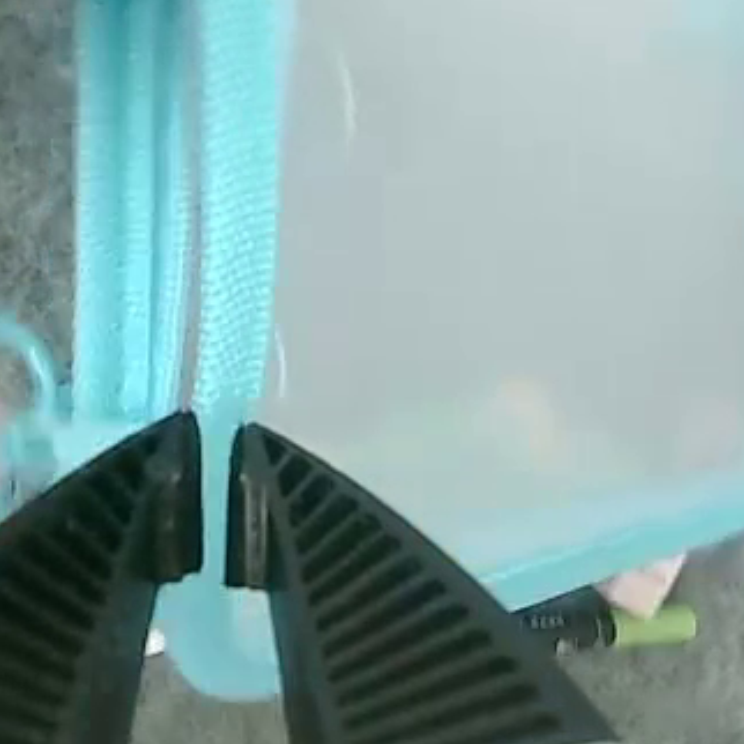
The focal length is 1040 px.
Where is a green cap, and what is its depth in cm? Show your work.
Pixel: (673, 627)
Endpoints: (616, 627), (697, 622)
Apparent span = sqrt((697 - 616)^2 + (627 - 622)^2) = 81 px
Actual span: about 2.4 cm
Distance from the camera = focal length * actual span / apparent span = 1040 * 2.4 / 81 = 30.8 cm
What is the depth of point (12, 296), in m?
0.249
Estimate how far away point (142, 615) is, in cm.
11.0
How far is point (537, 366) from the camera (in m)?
0.231
